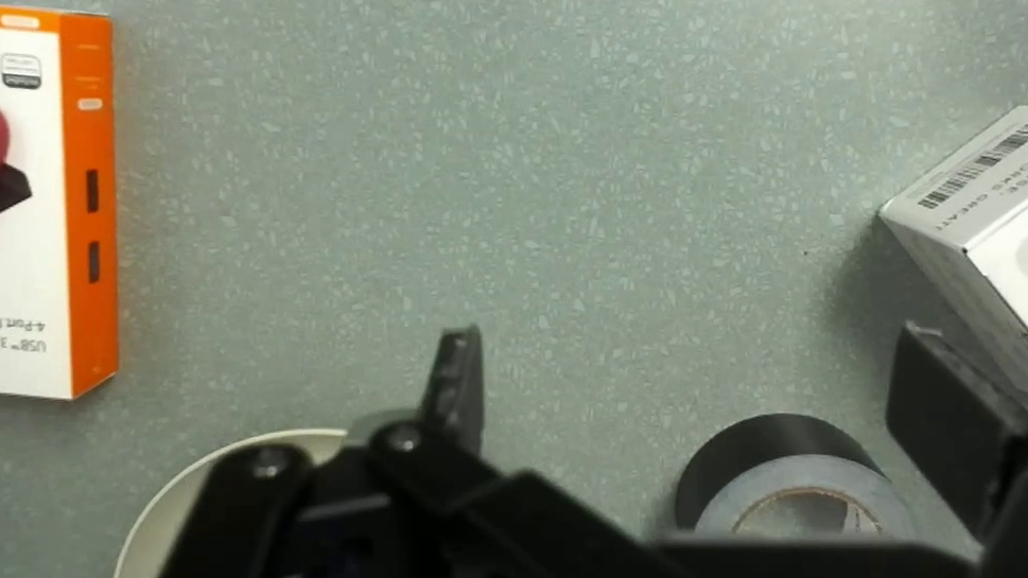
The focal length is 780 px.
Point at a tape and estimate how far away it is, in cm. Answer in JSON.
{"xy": [782, 479], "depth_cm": 38.4}
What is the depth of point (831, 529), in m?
0.448
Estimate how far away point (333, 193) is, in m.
0.419
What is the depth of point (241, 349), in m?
0.440
